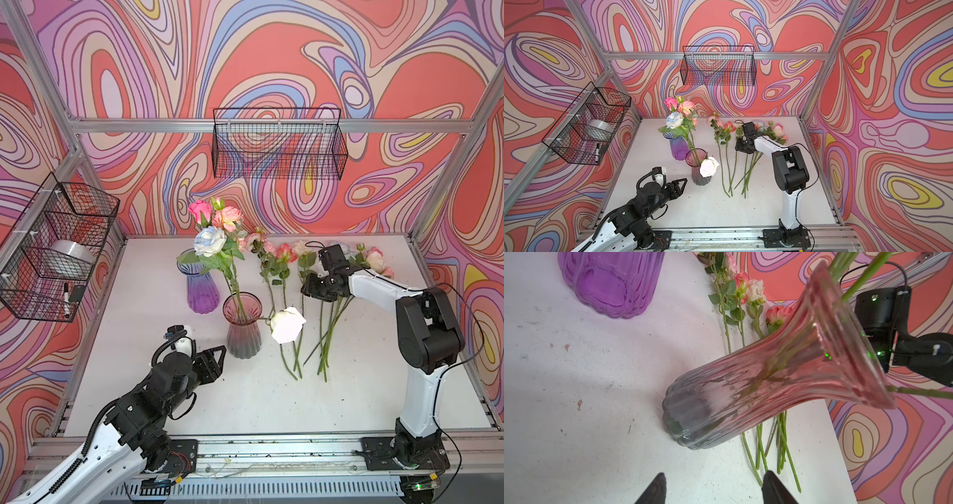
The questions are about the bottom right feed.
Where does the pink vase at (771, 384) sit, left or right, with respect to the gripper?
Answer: Right.
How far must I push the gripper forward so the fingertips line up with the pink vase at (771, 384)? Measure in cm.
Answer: About 5.9 cm.
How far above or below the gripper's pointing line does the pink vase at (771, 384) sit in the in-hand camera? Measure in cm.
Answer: Up: 2.9 cm.
